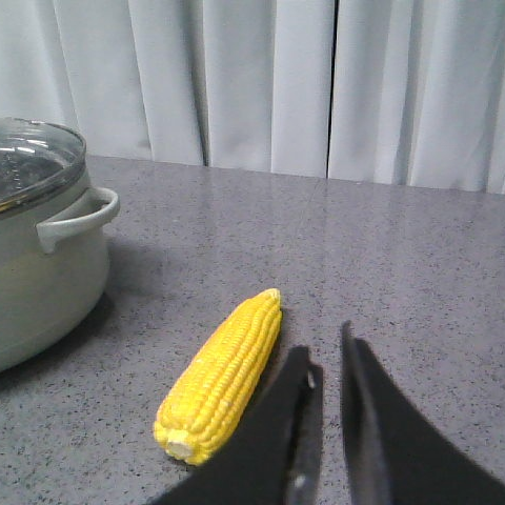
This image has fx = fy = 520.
> For a person standing where the camera is and facing the same way, which hand, right or left, is nearer to the pot seen at (47,215)?
Left
> Dragging the pot seen at (47,215) to the left in the image: toward the centre or away from the centre?
Away from the centre
